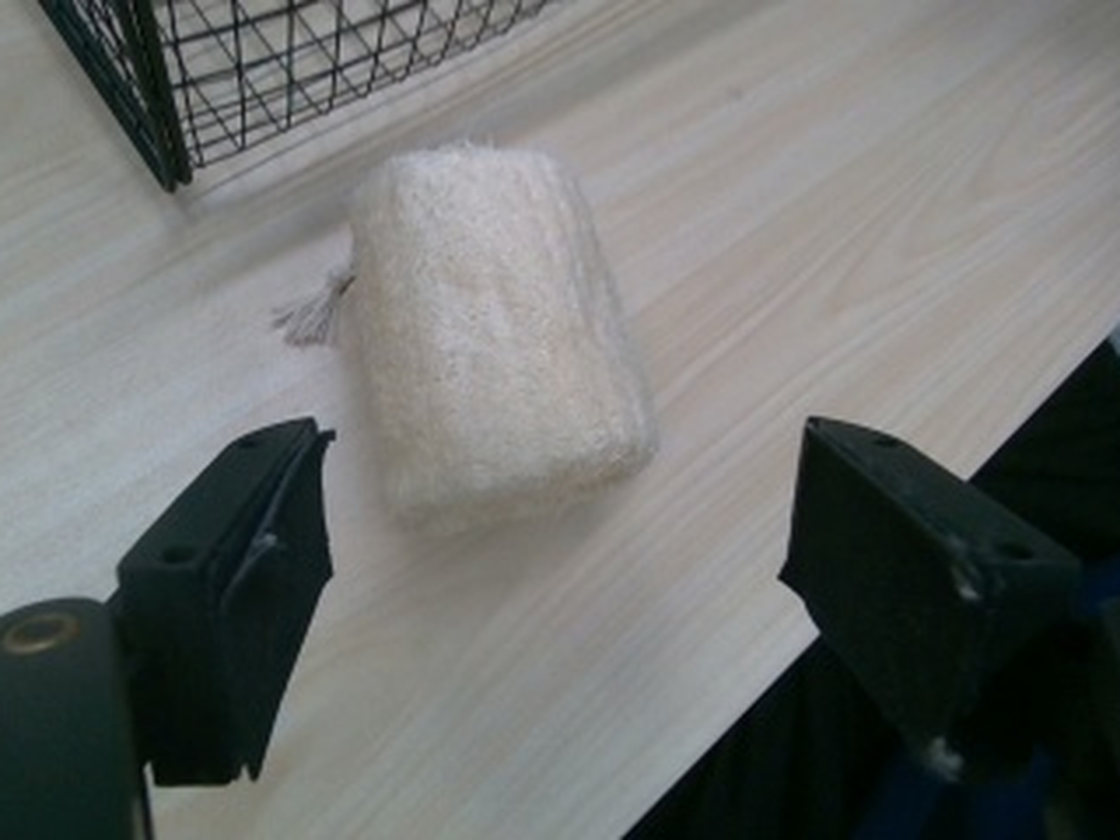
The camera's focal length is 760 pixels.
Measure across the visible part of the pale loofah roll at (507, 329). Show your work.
Physical size ≈ 5.6 cm
Edges: (366, 353), (618, 311)
Apparent size = sqrt((618 - 366)^2 + (353 - 311)^2) = 255 px
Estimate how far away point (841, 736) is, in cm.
27.0
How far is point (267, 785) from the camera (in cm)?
17.7
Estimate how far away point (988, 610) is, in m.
0.068
